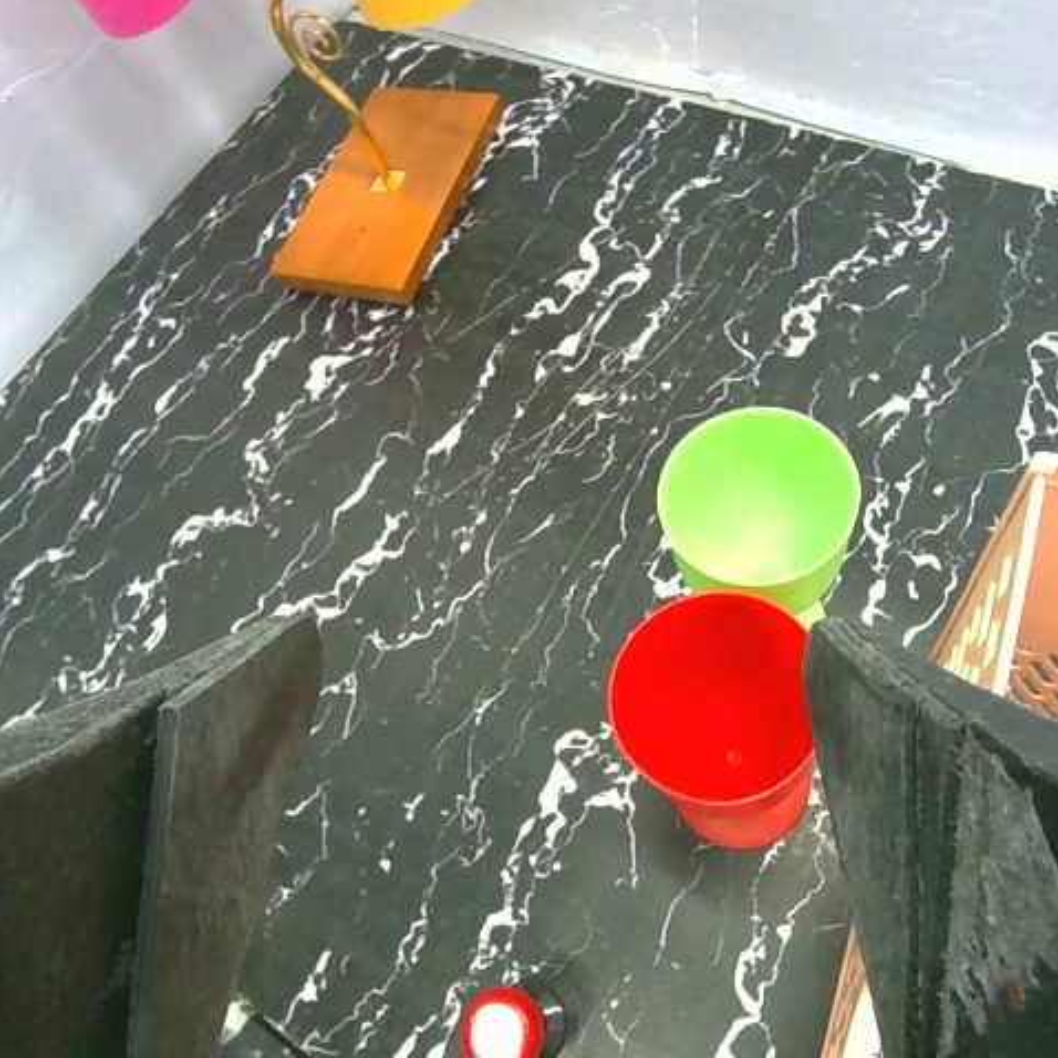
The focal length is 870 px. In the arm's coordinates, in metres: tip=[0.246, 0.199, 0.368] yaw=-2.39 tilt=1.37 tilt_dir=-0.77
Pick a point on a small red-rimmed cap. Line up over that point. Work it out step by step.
Small red-rimmed cap: pixel (503, 1025)
Spot straight below the gripper: (714, 873)
Offset right in the picture ≈ -0.088 m
Offset up in the picture ≈ -0.068 m
Picture right, in the arm's axes = (cos(yaw), sin(yaw)) = (cos(-2.39), sin(-2.39)) = (-0.731, -0.683)
Picture up, in the arm's axes = (-sin(yaw), cos(yaw)) = (0.683, -0.731)
Move = offset right · picture right + offset up · picture up = -0.088 · (-0.731, -0.683) + (-0.068) · (0.683, -0.731) = (0.018, 0.110) m
Target = tip + move = (0.246, 0.199) + (0.018, 0.110) = (0.264, 0.309) m
Distance to move = √(0.018² + 0.110²) = 0.111 m
Lined up already (within 0.02 m)? 0.111 ≥ 0.02, so no
